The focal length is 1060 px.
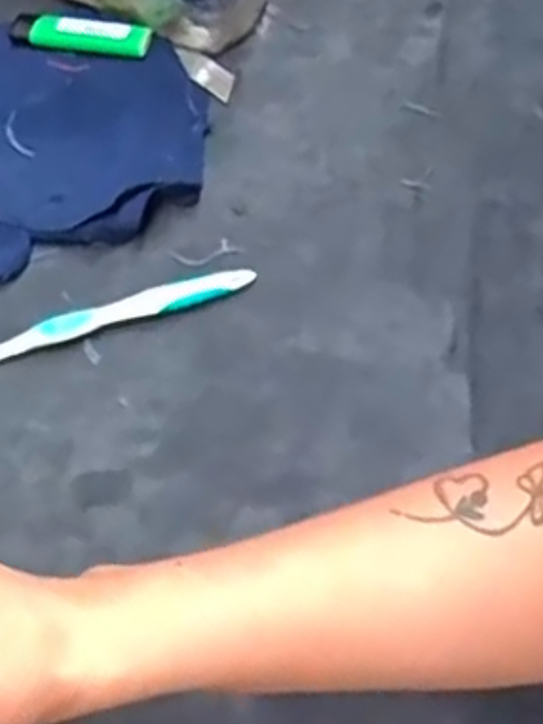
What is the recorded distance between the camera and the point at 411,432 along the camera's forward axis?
1.643 feet

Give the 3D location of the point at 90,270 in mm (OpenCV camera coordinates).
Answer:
(-94, -47, 540)

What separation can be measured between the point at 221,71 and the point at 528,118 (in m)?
0.171

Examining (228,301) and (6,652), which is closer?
(6,652)

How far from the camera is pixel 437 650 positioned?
36.6cm

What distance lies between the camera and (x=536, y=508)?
362mm

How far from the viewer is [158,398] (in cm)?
51.5

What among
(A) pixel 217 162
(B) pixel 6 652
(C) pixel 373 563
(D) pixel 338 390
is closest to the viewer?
(B) pixel 6 652

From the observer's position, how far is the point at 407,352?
0.520 meters

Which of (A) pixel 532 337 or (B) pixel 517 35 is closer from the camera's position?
(A) pixel 532 337

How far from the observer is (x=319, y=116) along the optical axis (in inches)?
22.92

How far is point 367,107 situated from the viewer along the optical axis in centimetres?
58.5

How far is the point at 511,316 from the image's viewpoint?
530 millimetres

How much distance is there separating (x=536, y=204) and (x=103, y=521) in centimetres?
27.2

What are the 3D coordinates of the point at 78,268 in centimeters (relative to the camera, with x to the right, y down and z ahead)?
(-10.0, -4.8, 53.9)

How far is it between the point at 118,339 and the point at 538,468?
23.0 centimetres

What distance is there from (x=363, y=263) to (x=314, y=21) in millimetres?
161

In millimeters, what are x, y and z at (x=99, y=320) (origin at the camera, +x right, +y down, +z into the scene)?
(-86, -21, 522)

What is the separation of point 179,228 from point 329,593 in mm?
257

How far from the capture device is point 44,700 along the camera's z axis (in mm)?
311

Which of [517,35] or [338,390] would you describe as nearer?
[338,390]

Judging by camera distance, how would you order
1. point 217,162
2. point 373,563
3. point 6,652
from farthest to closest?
1. point 217,162
2. point 373,563
3. point 6,652

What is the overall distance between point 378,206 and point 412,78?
3.32 inches
